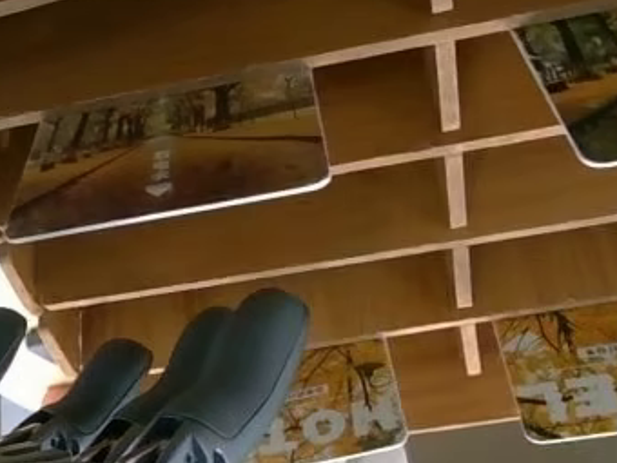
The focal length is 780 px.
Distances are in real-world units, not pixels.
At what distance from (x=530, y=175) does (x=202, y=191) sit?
8.2cm

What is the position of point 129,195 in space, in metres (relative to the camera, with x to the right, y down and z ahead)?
(-0.027, -0.006, 0.117)

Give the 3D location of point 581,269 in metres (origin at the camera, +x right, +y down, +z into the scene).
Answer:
(0.056, 0.009, 0.184)

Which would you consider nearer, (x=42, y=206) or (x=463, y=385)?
(x=42, y=206)

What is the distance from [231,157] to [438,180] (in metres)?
0.065

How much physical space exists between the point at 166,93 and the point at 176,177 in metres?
0.026

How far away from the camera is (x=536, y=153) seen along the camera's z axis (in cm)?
17.4

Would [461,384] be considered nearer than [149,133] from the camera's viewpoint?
No

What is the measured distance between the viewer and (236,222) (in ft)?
0.564

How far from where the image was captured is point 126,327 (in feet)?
0.624

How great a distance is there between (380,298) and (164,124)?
0.076 m

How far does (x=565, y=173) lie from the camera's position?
172 millimetres

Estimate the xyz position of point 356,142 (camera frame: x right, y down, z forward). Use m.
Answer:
(0.008, -0.016, 0.153)

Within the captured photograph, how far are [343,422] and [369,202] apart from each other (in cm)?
4.6

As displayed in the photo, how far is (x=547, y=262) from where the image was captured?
186 mm

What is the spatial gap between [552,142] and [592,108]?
0.053 meters

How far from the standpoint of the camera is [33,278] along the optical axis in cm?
16.9

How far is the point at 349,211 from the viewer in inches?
6.74

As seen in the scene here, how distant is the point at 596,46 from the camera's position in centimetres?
13.3

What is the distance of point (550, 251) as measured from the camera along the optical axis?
0.614 ft

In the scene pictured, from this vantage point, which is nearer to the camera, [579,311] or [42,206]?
[42,206]
